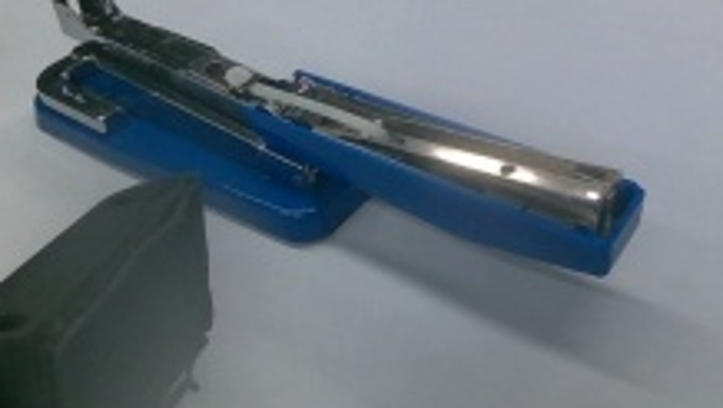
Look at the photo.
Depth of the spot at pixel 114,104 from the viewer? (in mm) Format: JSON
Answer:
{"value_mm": 250}
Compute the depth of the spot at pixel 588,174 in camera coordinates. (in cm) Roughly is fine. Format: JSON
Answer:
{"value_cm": 16}
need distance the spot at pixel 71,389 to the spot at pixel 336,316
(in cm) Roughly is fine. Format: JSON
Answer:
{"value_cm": 13}
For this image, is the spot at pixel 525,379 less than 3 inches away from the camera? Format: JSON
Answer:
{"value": false}
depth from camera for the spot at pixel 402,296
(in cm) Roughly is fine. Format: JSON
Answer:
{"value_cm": 20}
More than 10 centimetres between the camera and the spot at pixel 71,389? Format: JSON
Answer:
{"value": false}
